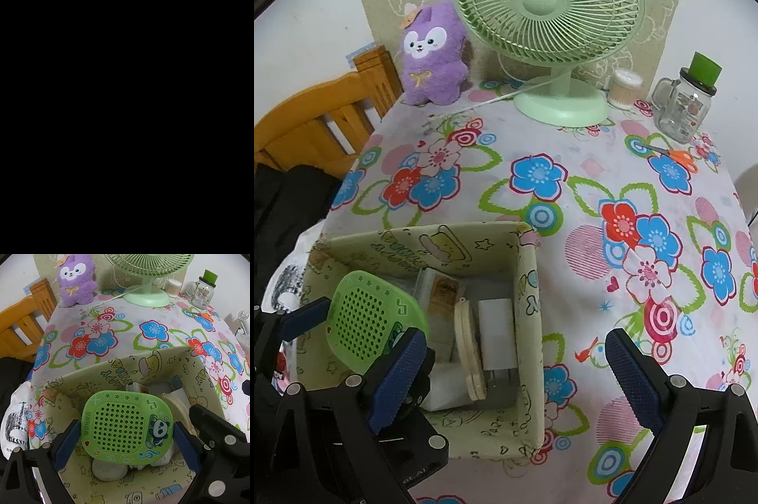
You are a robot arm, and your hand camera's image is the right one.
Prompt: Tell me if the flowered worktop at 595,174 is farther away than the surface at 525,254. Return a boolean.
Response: True

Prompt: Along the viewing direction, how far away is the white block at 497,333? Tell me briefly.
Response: The depth is 17.4 centimeters.

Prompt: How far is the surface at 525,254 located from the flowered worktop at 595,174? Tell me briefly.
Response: That's roughly 20.8 centimeters.

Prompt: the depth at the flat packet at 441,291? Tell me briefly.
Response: 20.1 centimeters or so.

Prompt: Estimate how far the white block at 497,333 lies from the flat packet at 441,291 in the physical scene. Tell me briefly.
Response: Just about 6.3 centimeters.

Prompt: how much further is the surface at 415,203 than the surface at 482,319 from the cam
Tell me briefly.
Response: Around 11.5 centimeters, I think.

